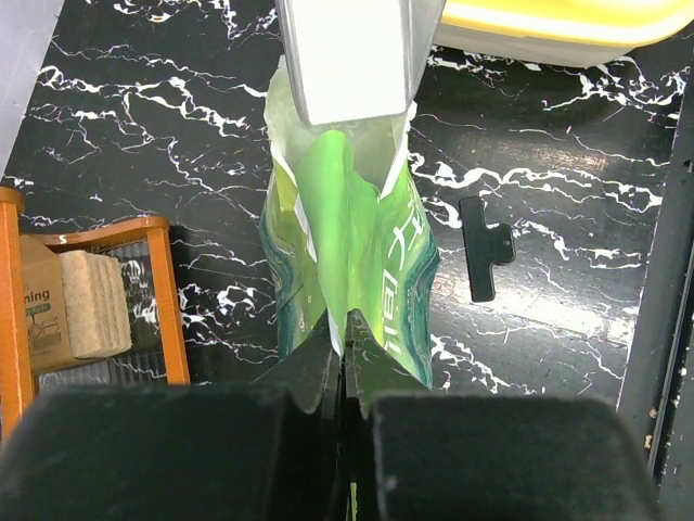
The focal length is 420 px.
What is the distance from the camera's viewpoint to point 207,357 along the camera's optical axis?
17.09 inches

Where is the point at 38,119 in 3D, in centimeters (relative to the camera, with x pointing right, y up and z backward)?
(-37.2, 17.3, -50.2)

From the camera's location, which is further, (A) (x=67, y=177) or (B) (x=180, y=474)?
(A) (x=67, y=177)

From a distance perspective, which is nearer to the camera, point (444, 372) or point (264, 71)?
point (444, 372)

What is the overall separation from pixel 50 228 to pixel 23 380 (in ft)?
0.843

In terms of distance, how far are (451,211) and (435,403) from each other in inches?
15.73

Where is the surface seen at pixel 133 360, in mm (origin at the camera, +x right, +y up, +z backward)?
(-225, -101, -440)

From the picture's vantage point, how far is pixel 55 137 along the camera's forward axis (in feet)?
1.625

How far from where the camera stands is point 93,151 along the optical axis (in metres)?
0.485

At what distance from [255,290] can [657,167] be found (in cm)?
40.7

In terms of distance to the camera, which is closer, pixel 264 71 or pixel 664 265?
pixel 664 265

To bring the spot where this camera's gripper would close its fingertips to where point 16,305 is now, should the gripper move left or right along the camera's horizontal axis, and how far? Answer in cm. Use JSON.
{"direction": "left", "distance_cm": 23.2}

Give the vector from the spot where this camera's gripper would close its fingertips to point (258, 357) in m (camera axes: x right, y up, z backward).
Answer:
(-0.089, -0.075, -0.277)

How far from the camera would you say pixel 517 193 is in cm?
40.9

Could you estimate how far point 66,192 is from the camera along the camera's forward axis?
1.587 feet

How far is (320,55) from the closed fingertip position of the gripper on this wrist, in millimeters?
101

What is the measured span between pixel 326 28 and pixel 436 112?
0.978ft

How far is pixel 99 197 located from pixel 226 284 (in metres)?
0.187

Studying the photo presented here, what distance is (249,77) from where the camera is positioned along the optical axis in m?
0.467

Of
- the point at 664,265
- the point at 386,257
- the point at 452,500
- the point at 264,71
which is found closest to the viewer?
the point at 452,500

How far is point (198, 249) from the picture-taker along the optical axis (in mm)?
451

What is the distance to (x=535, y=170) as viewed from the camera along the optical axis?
1.343 ft

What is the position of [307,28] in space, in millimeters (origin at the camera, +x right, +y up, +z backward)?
(-15, 87, -156)

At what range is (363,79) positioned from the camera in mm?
172

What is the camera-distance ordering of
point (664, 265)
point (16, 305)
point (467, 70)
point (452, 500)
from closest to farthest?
point (452, 500)
point (16, 305)
point (664, 265)
point (467, 70)

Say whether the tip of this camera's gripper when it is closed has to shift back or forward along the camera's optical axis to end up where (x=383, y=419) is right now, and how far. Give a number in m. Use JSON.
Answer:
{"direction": "back", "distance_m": 0.114}

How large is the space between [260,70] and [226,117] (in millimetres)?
66
